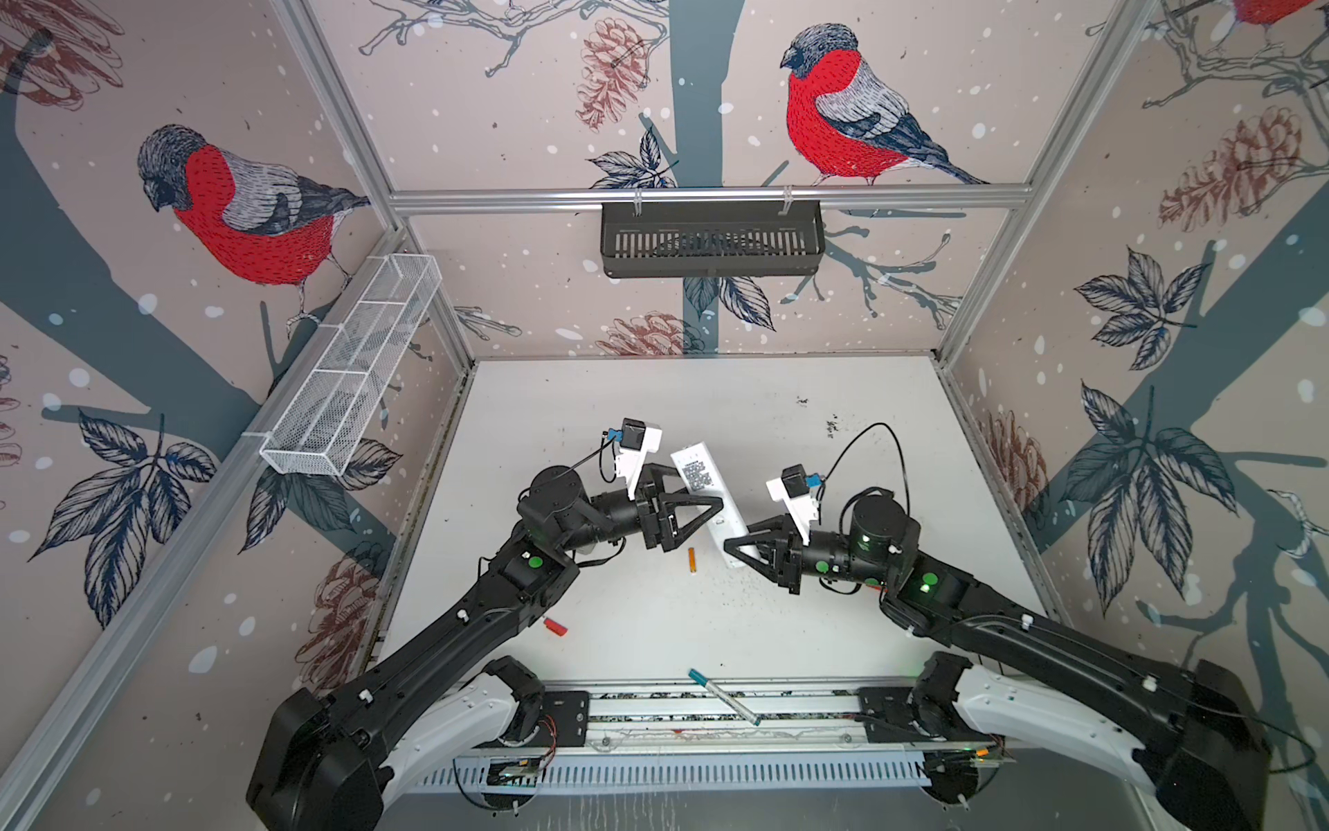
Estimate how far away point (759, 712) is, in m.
0.763
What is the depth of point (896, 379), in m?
1.206
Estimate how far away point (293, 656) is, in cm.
74.5
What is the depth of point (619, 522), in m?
0.608
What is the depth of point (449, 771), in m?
0.713
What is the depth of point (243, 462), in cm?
62.3
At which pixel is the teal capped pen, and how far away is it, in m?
(691, 673), 0.787 m
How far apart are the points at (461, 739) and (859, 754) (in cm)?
54.0
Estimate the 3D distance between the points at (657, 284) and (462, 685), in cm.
83.9
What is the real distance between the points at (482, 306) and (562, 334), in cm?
19.6
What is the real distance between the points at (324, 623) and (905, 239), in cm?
127.2
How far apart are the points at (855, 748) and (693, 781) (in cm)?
23.6
